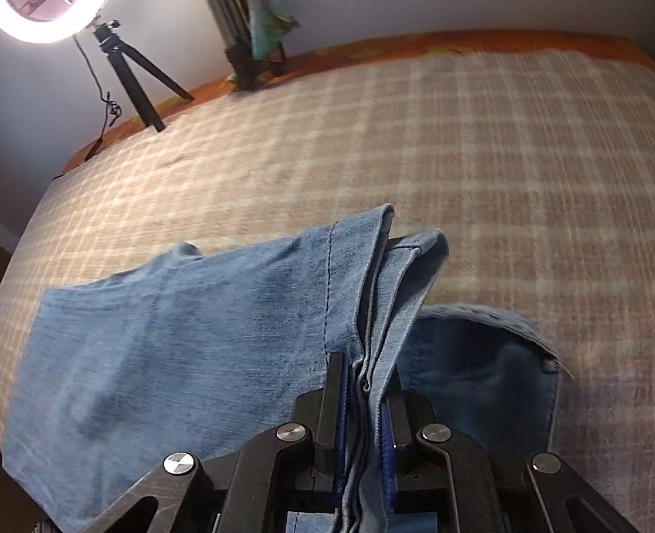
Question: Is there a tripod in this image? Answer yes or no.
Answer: Yes.

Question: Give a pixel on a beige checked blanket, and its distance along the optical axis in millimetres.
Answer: (529, 166), 223 mm

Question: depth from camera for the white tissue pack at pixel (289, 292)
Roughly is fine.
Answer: I can't answer that: there isn't a white tissue pack in the photo.

